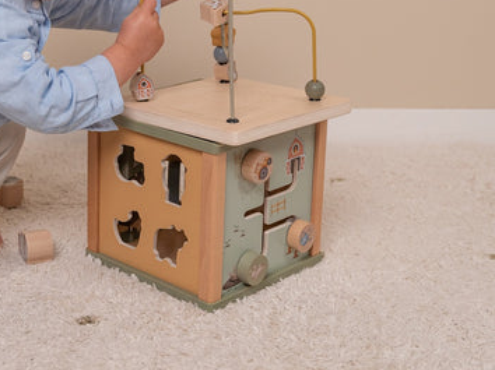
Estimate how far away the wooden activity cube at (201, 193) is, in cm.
98.3
